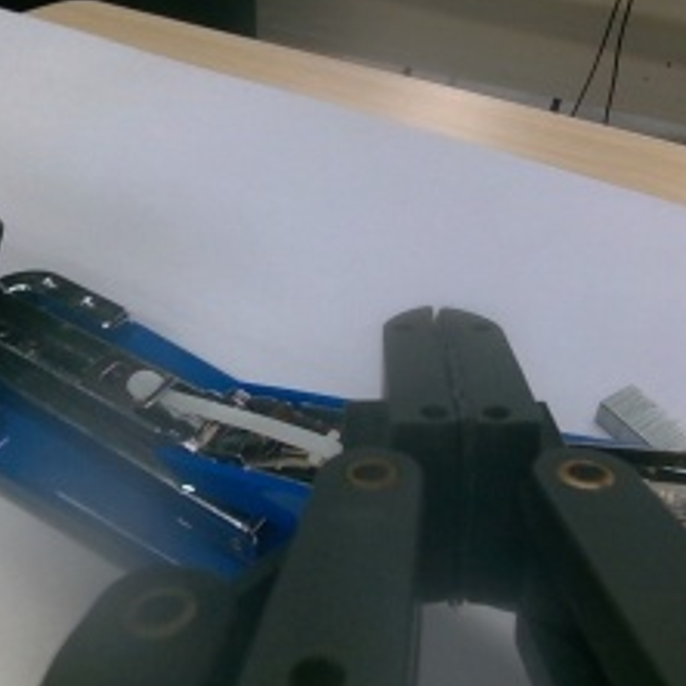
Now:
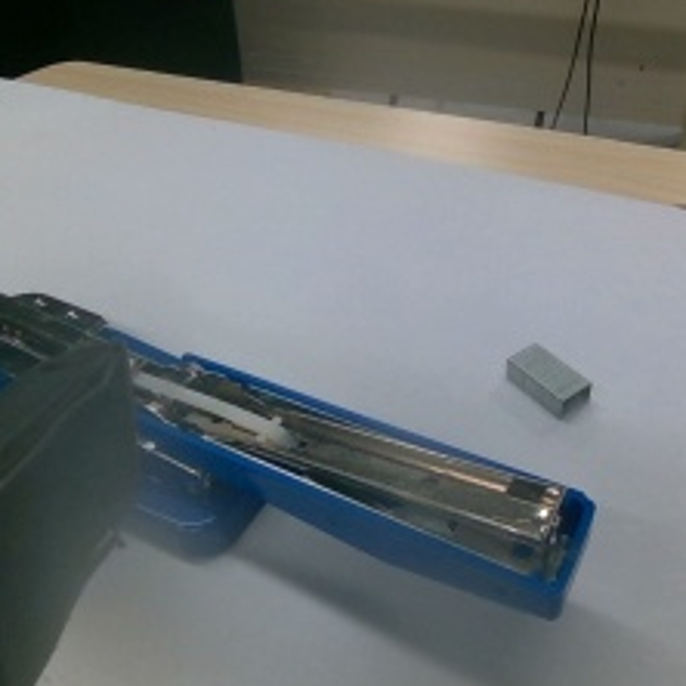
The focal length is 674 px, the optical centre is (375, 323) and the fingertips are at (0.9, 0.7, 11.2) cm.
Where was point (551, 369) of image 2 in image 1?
[653, 419]
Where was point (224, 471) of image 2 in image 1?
[274, 512]
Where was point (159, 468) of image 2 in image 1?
[195, 514]
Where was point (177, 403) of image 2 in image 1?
[221, 428]
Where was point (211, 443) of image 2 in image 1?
[258, 474]
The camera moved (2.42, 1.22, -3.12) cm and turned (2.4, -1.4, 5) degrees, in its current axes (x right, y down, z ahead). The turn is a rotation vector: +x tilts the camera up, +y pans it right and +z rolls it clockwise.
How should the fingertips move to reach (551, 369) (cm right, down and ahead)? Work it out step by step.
Same point in image 1: (653, 419)
Lens distortion: small
Without the rotation = (653, 419) rotated by (-2.4, 1.4, -5) degrees = (683, 423)
Parallax in x = 683 - 551 = 132 px
Pixels from centre = 683 - 375 = 308 px
Depth = (focal length * move right - pixels from centre * move ahead) / parallax = (674 * 2.42 - 308 * (-3.12)) / 132 = (1631.08 - (-960.96)) / 132 = 2592.04 / 132 = 19.6 cm
Right of the camera = (x - centre x) * depth / focal length = (551 - 375) * 19.6 / 674 = 5.1 cm
Down from the camera = (y - centre y) * depth / focal length = (369 - 323) * 19.6 / 674 = 1.3 cm
Offset = (right, down, depth) - fingertips = (5.1, 1.3, 19.6) - (0.9, 0.7, 11.2) = (4.2, 0.6, 8.4) cm
Would closing now pinch that exact spot? no
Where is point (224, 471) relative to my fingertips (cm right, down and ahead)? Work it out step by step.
Same point in image 1: (274, 512)
Lens distortion: small
Without the rotation = (274, 512) rotated by (-2.4, 1.4, -5) degrees = (308, 550)
Parallax in x = 308 - 224 = 84 px
Pixels from centre = 308 - 375 = -67 px
Depth = (focal length * move right - pixels from centre * move ahead) / parallax = (674 * 2.42 - (-67) * (-3.12)) / 84 = (1631.08 - 209.04) / 84 = 1422.04 / 84 = 16.9 cm
Right of the camera = (x - centre x) * depth / focal length = (224 - 375) * 16.9 / 674 = -3.8 cm
Down from the camera = (y - centre y) * depth / focal length = (471 - 323) * 16.9 / 674 = 3.7 cm
Offset = (right, down, depth) - fingertips = (-3.8, 3.7, 16.9) - (0.9, 0.7, 11.2) = (-4.7, 3.0, 5.7) cm
Would closing now pinch that exact spot? no
